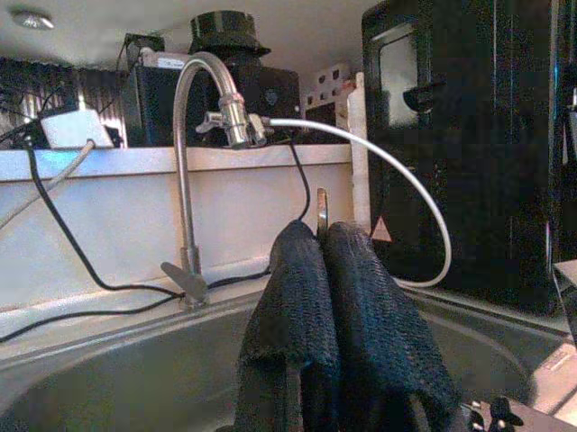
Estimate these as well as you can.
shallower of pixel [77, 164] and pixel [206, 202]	Pixel [77, 164]
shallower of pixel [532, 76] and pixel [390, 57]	Pixel [532, 76]
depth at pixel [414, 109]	54.0cm
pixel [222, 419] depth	52.4cm
